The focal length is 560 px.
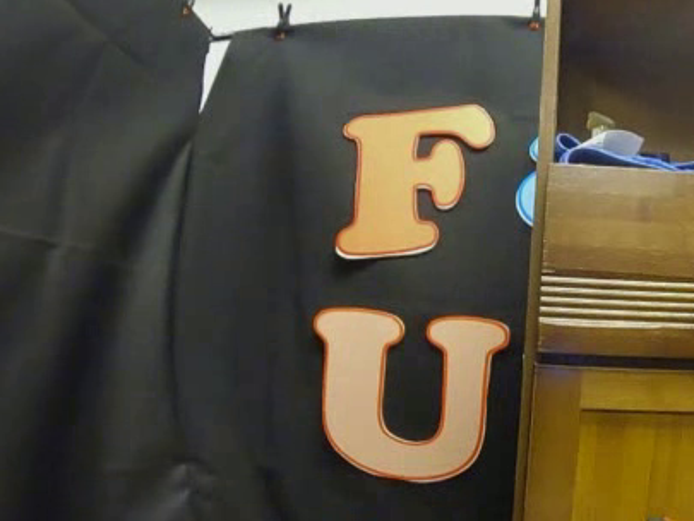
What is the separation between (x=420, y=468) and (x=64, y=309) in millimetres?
627

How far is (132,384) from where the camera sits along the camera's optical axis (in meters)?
0.85

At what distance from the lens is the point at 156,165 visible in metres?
0.99

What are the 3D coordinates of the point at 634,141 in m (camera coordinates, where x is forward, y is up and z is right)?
(0.464, 0.136, 0.270)

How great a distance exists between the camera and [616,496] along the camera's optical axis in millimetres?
288

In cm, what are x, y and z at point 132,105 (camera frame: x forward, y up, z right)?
(93.4, 31.7, -41.6)

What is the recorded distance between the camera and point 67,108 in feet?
2.56

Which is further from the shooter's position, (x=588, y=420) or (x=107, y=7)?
(x=107, y=7)

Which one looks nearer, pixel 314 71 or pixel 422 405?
pixel 422 405

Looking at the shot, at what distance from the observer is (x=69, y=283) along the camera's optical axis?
2.529 ft

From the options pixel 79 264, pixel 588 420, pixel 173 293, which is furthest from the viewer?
pixel 173 293

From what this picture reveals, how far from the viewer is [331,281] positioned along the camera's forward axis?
94.5 cm

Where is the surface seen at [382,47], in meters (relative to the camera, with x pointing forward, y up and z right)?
(1.105, 0.519, 0.051)

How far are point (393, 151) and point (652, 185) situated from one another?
675 millimetres

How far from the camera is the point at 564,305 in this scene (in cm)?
32.6

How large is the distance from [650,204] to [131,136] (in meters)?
0.88

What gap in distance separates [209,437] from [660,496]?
31.06 inches

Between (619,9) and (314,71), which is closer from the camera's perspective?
(619,9)

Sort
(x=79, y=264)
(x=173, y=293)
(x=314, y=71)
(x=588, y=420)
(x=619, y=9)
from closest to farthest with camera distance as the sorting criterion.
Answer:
(x=588, y=420) < (x=619, y=9) < (x=79, y=264) < (x=173, y=293) < (x=314, y=71)

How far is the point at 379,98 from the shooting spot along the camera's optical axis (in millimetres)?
1037

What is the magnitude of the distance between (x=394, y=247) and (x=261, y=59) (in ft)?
2.04

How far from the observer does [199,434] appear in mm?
903

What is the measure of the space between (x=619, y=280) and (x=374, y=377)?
608 mm
